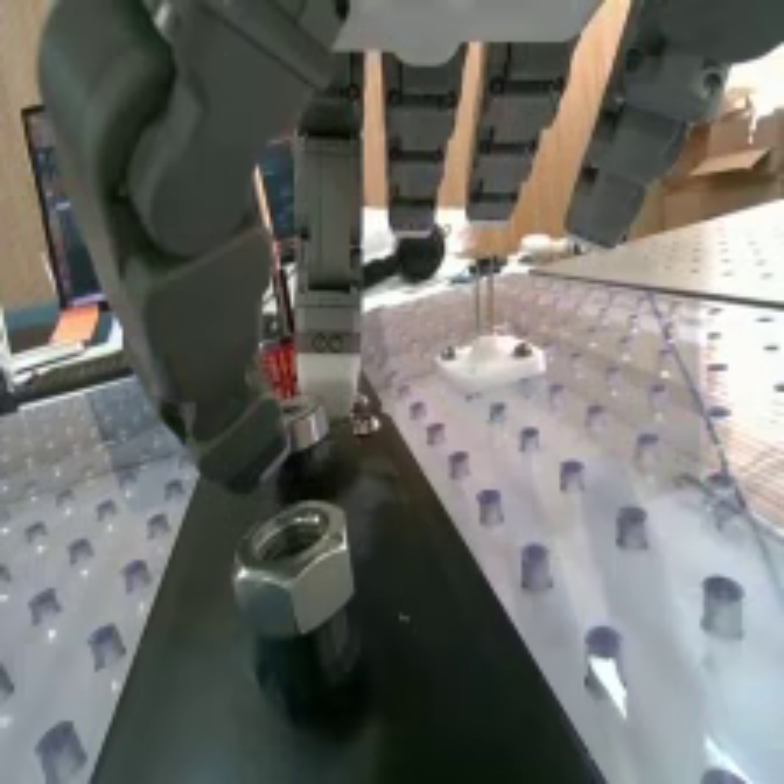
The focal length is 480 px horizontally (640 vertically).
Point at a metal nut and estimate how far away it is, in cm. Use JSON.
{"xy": [292, 572], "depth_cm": 7.3}
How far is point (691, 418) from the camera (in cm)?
14.4
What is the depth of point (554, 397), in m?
0.18
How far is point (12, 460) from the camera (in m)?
0.27
